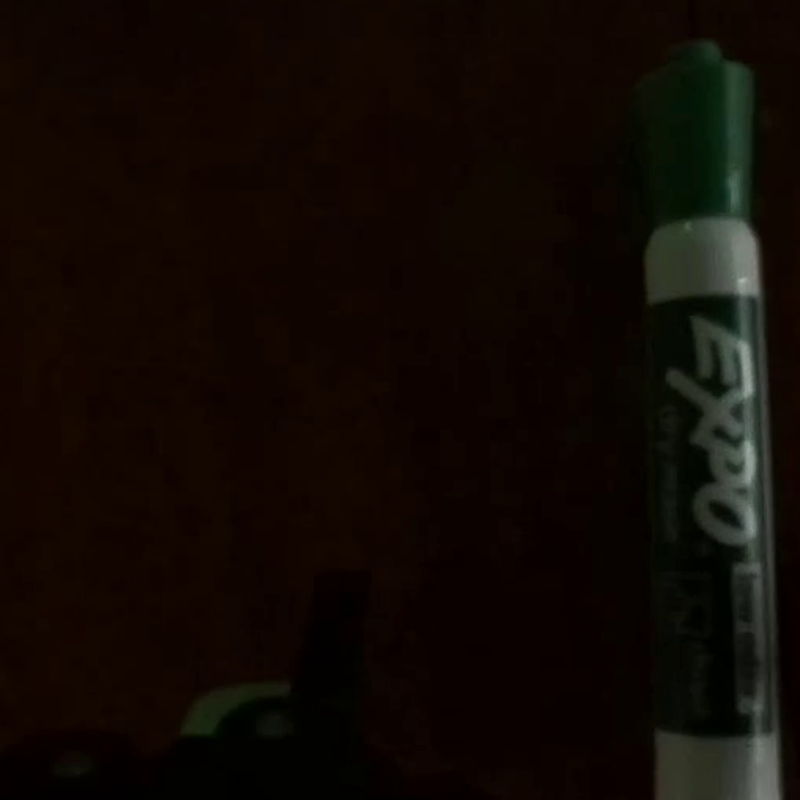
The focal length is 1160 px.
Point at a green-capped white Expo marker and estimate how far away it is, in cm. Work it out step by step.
Position in the image: (696, 97)
Edge pixels: (648, 451), (766, 448)
Apparent size = sqrt((766 - 648)**2 + (451 - 448)**2) = 118 px
Physical size ~ 1.7 cm
Distance from the camera = focal length * physical size / apparent size = 1160 * 1.7 / 118 = 16.7 cm
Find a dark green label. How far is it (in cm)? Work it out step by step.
Position in the image: (710, 459)
Edge pixels: (706, 297), (714, 734)
Apparent size = sqrt((714 - 706)**2 + (734 - 297)**2) = 437 px
Physical size ~ 6.3 cm
Distance from the camera = focal length * physical size / apparent size = 1160 * 6.3 / 437 = 16.7 cm
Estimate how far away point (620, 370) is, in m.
0.190
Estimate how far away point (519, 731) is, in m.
0.192
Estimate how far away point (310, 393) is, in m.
0.201
